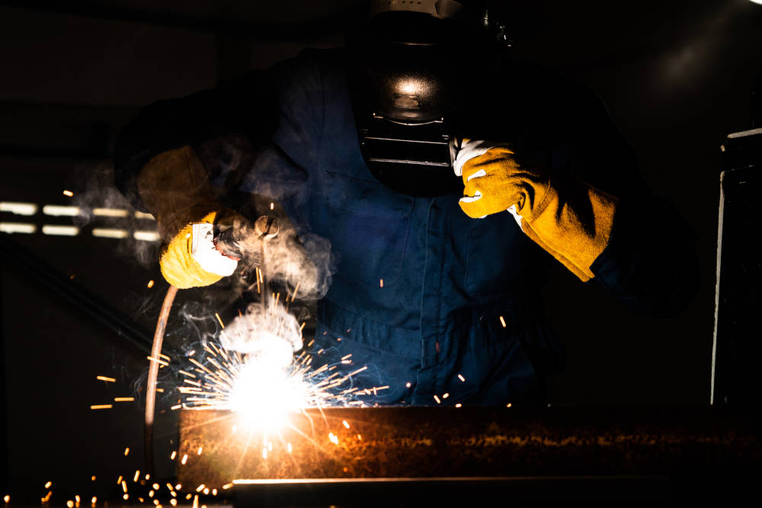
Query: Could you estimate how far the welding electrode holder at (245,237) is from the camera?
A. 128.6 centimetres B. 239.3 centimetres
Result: A
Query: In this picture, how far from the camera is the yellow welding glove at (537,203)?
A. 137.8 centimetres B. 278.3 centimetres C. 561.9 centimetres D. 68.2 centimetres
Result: A
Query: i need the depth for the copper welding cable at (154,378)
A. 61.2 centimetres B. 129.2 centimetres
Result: B
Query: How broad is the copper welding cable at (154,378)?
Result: 1.4 centimetres
